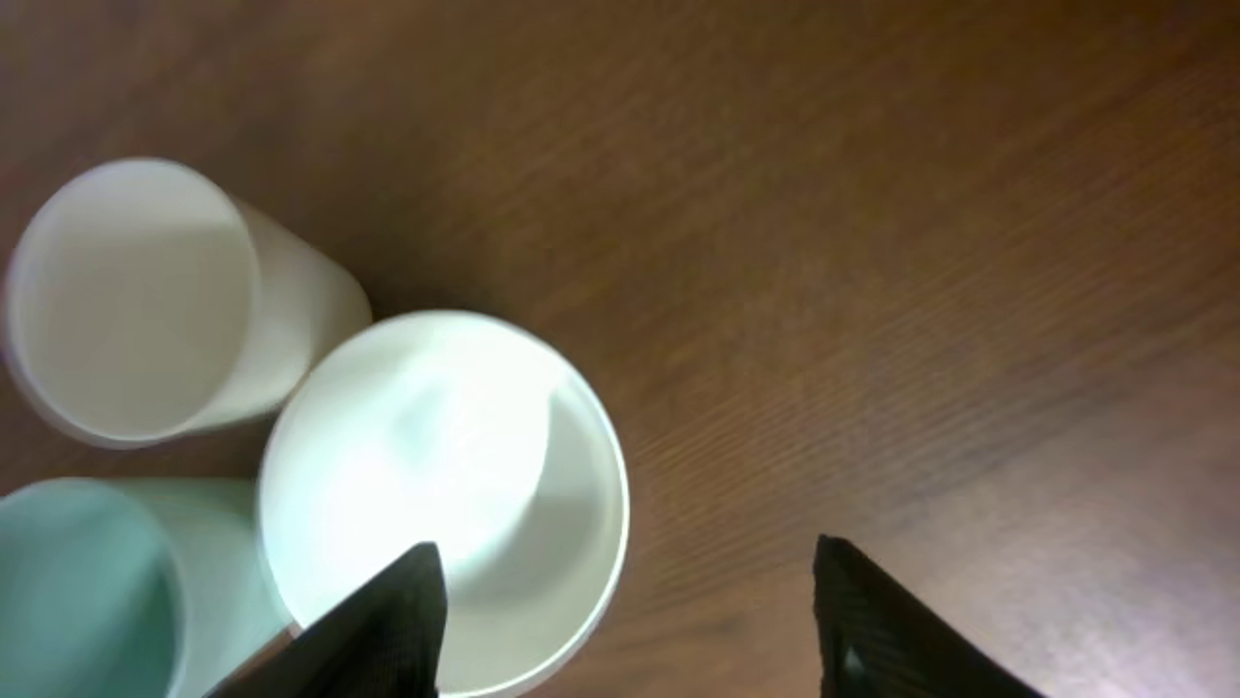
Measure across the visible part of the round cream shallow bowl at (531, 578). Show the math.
Real size ≈ 11.9 cm
Edges: (282, 417), (616, 575)
Apparent size = √((616 − 282)² + (575 − 417)²) = 369 px
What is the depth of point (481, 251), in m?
0.248
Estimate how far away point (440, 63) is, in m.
0.259
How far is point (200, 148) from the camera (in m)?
0.267
